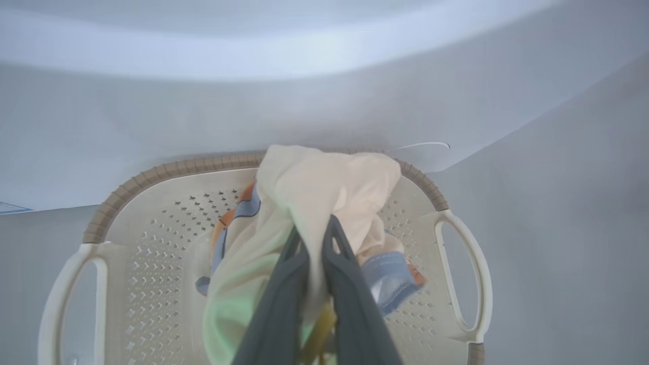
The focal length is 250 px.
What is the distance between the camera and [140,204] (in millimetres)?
208

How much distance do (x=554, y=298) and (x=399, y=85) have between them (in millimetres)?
455

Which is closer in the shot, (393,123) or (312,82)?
(312,82)

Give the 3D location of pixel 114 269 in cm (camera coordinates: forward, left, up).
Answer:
(19.5, 16.5, -6.0)

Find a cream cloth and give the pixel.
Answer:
[324, 182]

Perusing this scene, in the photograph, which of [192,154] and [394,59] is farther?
[192,154]

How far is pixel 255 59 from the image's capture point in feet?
0.48

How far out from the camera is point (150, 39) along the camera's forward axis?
0.421 feet

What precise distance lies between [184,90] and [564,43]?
24.0 centimetres

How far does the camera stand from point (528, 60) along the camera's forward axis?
16.0 centimetres

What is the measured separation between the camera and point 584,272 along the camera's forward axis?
0.41m

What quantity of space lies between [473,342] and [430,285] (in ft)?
0.21

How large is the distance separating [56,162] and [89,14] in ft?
0.51

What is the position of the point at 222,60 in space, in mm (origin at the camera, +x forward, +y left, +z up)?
(143, 58, 78)

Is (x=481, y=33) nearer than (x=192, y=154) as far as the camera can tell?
Yes

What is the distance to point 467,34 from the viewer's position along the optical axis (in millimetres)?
139

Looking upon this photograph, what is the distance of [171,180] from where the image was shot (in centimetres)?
21.6

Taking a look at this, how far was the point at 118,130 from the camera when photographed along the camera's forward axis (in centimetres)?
17.6
